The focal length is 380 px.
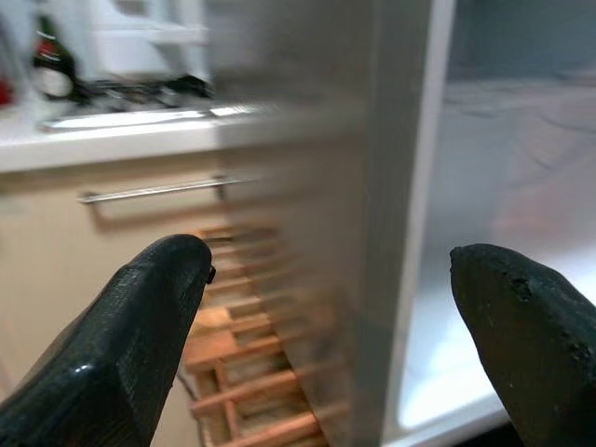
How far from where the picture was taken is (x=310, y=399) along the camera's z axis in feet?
0.944

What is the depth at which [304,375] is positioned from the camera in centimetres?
29.2

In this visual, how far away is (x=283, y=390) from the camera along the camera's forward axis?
31.1 centimetres

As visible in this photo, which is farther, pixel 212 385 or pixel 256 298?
pixel 256 298

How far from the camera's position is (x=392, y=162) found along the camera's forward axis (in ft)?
0.476

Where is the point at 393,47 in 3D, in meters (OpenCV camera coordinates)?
(0.033, -0.060, 0.129)

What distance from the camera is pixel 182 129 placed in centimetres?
50.7

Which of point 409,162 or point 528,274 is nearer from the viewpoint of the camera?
point 528,274

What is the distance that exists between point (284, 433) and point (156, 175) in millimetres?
384

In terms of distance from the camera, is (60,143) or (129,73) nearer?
(60,143)

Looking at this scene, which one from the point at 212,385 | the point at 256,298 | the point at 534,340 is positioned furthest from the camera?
the point at 256,298

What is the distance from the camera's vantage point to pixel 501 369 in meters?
0.080

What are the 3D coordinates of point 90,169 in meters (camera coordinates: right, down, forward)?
(-0.278, -0.067, 0.499)

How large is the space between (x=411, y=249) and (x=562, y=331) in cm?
9.3

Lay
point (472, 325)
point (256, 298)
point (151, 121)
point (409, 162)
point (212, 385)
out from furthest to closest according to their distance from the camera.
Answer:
1. point (151, 121)
2. point (256, 298)
3. point (212, 385)
4. point (409, 162)
5. point (472, 325)

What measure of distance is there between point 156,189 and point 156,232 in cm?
7.0

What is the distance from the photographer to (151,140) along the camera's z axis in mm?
498

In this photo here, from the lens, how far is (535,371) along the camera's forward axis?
0.069 metres

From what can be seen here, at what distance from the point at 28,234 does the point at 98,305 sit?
55.2 centimetres

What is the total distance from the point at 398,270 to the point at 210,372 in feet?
0.775

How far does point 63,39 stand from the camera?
0.856 metres

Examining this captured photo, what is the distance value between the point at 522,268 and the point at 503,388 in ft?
0.090

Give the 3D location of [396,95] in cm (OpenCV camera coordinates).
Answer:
(3.5, -4.5, 13.4)
